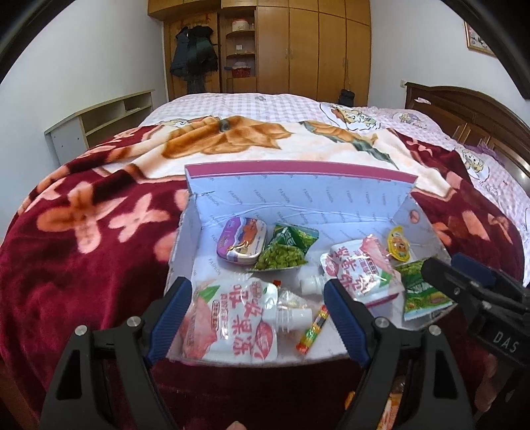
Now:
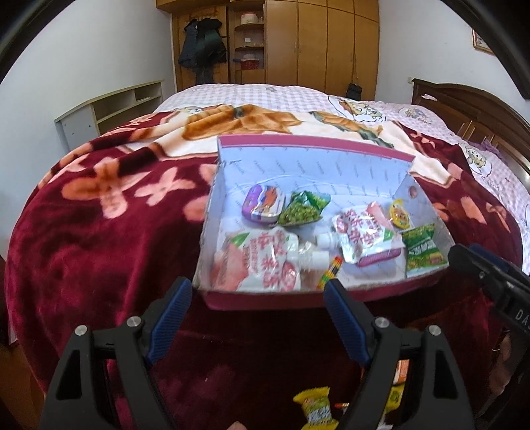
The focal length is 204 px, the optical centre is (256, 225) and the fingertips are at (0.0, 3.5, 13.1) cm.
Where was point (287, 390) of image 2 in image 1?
out of view
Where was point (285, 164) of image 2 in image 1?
[265, 194]
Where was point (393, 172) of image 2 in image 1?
[392, 195]
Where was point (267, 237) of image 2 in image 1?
[239, 293]
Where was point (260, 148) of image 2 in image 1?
[235, 177]
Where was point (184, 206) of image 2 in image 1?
[155, 244]
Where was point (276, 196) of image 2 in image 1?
[256, 232]
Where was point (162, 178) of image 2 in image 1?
[137, 206]
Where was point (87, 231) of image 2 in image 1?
[61, 267]
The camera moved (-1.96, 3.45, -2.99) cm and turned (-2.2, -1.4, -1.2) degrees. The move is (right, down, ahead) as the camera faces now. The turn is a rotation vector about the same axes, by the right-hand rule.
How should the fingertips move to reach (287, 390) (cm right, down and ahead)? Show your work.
Match in image 1: out of view, so can't triangulate
Estimated depth ≈ 13.1 cm
Right of the camera ≈ 2.7 cm
Down from the camera ≈ 14.3 cm
Offset = (right, down, depth) - fingertips = (2.7, 14.3, 13.1) - (0.0, 3.5, 13.1) = (2.7, 10.8, 0.0) cm
Between the fingers? no
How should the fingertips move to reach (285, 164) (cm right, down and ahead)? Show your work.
Match in image 1: (265, 194)
Lens distortion: too large to triangulate
Estimated depth ≈ 24.6 cm
Right of the camera ≈ 3.6 cm
Down from the camera ≈ -7.7 cm
Offset = (right, down, depth) - fingertips = (3.6, -7.7, 24.6) - (0.0, 3.5, 13.1) = (3.6, -11.2, 11.5) cm
Between the fingers? no
